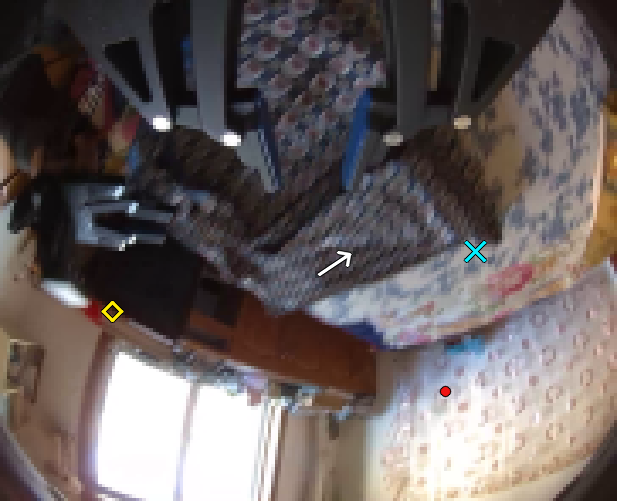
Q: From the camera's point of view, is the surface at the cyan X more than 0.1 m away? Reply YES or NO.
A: YES
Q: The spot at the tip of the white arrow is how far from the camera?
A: 0.267 m
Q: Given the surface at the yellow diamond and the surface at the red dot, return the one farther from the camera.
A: the surface at the red dot
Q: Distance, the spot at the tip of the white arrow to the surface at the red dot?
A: 1.903 m
